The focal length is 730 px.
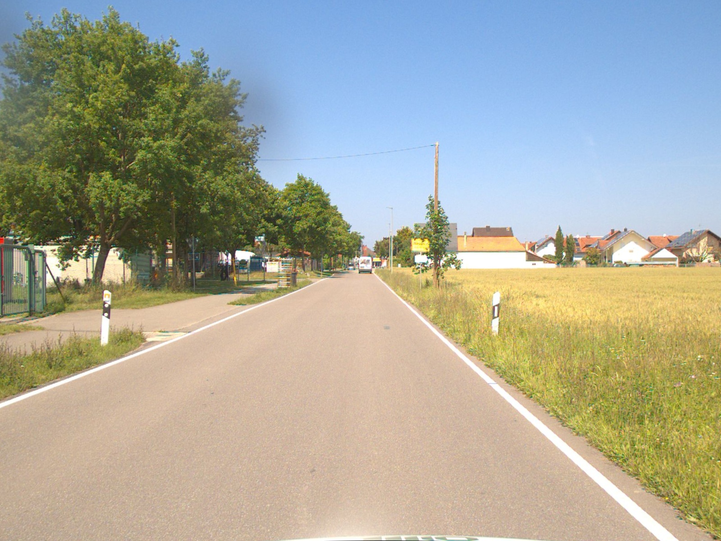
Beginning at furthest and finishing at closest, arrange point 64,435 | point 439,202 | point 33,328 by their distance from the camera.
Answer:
point 439,202
point 33,328
point 64,435

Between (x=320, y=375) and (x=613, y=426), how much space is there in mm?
4769

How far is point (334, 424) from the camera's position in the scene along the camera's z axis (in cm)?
711

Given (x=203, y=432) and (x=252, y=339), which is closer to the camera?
(x=203, y=432)

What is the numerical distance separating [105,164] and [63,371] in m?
26.3

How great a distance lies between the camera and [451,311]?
691 inches

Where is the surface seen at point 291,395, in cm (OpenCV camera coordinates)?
(-82, 143, 874)

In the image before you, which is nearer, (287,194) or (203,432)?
(203,432)

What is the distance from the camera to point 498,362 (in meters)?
11.1

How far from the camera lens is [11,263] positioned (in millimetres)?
19651

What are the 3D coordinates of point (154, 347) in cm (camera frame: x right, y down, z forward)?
(-385, 138, 1375)

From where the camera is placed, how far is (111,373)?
34.6ft

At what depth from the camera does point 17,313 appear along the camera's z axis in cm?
2013

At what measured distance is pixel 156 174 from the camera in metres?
33.2

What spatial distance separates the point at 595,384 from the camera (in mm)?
7572

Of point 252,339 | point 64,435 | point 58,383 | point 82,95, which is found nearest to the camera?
point 64,435

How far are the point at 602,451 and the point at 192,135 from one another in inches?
1289

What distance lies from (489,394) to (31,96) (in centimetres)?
3173

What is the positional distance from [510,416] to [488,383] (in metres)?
2.19

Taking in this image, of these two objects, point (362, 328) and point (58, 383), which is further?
point (362, 328)

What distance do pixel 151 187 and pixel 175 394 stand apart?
1103 inches

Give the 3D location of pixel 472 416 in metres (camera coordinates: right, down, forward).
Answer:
(1.17, 1.44, 7.52)

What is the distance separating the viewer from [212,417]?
24.6ft
